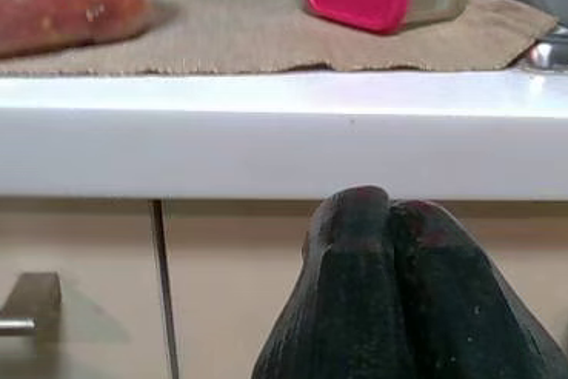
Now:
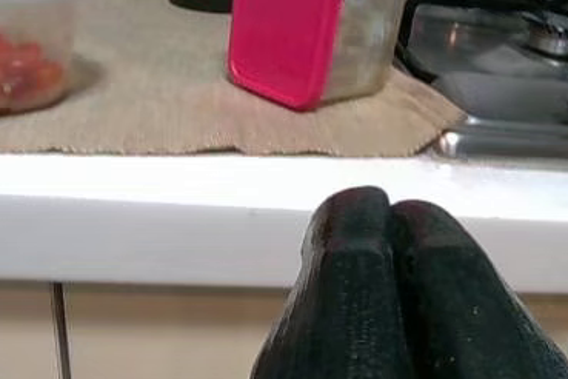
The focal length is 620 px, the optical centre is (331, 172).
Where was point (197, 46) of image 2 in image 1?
out of view
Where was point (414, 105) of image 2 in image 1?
[501, 21]
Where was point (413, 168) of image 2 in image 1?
[505, 79]
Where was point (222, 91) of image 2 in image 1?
[301, 21]
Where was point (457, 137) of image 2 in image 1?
[550, 48]
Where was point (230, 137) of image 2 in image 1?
[319, 56]
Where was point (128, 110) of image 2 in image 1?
[213, 38]
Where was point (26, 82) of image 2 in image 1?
[108, 11]
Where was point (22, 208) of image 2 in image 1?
[125, 125]
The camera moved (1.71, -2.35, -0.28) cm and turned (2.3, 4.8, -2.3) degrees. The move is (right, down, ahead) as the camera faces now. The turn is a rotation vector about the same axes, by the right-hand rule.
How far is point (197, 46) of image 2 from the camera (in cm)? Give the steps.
Match in image 1: out of view, so can't triangulate
Estimated depth ≈ 38.3 cm
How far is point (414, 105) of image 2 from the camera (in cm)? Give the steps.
Match in image 1: (501, 21)
Lens distortion: small
With the camera's turn undone = (501, 21) rotated by (-2.3, -4.8, 2.3) degrees = (450, 55)
Parallax in y = 55 - 105 = -50 px
Pixels from centre = 55 - 172 = -117 px
Depth = (focal length * move down - pixels from centre * move ahead) / parallax = (620 * (-2.35) - (-117) * (-0.28)) / (-50) = (-1457 - 32.76) / (-50) = -1489.76 / (-50) = 29.8 cm
